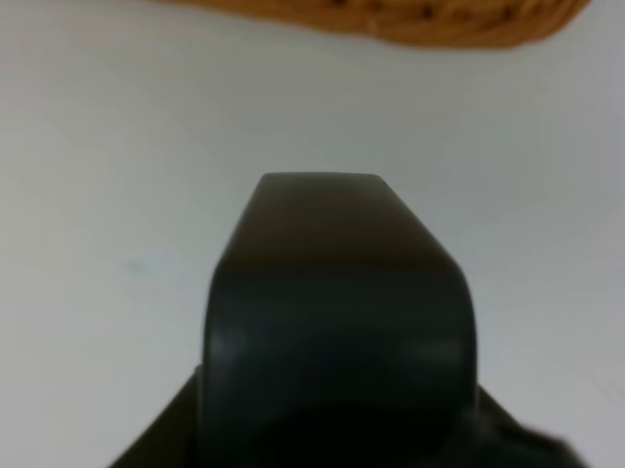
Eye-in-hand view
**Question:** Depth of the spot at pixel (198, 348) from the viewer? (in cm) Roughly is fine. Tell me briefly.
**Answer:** Roughly 28 centimetres.

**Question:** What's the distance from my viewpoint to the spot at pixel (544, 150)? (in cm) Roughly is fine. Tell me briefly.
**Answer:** Its depth is about 28 centimetres.

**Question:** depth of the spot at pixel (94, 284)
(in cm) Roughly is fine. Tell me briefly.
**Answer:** Depth: 27 centimetres.

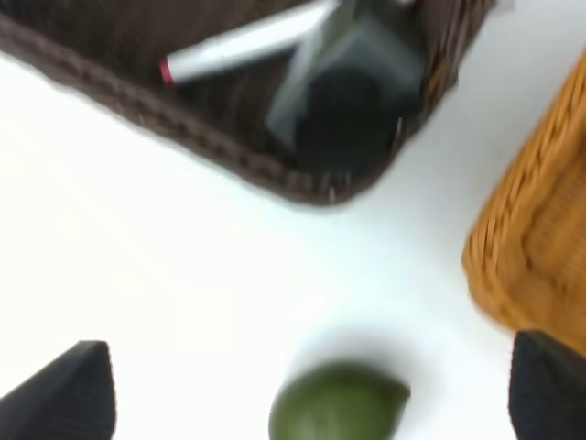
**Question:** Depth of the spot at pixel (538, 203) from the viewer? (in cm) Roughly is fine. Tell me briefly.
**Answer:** Roughly 31 centimetres.

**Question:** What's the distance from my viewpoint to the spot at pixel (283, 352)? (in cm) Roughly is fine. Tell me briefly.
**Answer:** Its depth is about 34 centimetres.

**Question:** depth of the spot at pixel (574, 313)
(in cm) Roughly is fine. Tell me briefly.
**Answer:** Depth: 31 centimetres.

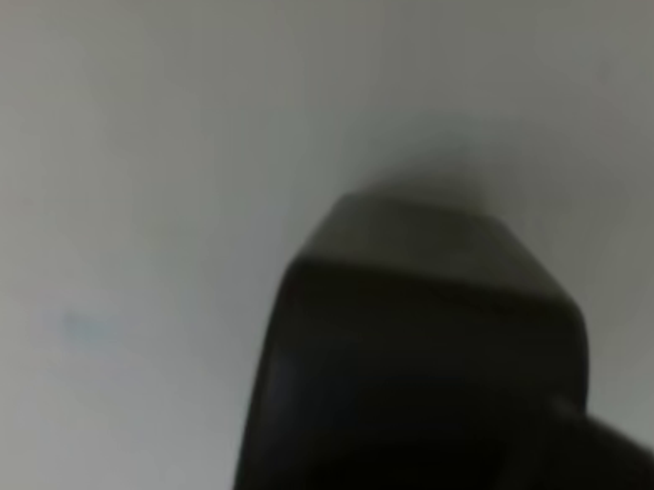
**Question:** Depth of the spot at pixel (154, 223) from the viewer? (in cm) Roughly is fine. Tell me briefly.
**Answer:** Roughly 22 centimetres.

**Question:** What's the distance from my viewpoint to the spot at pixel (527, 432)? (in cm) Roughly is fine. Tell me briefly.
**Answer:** Its depth is about 12 centimetres.

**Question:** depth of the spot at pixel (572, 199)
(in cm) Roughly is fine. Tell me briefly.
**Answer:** Depth: 22 centimetres.

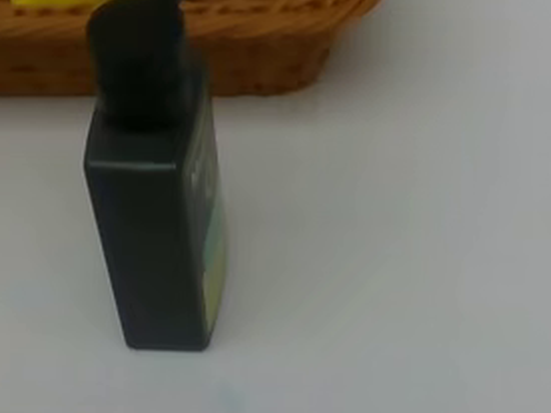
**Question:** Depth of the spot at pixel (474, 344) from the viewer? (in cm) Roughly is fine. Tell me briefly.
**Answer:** Roughly 46 centimetres.

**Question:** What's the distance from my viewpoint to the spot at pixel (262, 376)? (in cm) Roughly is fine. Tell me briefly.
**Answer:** Its depth is about 45 centimetres.

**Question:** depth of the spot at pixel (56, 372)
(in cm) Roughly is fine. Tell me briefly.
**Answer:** Depth: 46 centimetres.

